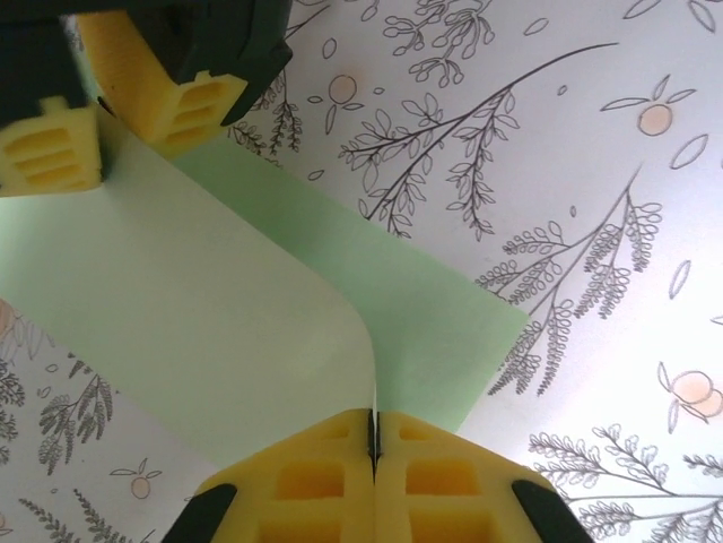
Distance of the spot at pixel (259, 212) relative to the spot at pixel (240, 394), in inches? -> 2.4 in
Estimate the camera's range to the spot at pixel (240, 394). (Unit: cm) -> 14.6 cm
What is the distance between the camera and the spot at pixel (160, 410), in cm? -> 15.7 cm
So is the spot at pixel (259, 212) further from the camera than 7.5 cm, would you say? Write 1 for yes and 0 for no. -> 1
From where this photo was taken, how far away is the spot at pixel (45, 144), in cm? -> 7.8 cm
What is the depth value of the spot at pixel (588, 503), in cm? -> 12.7 cm
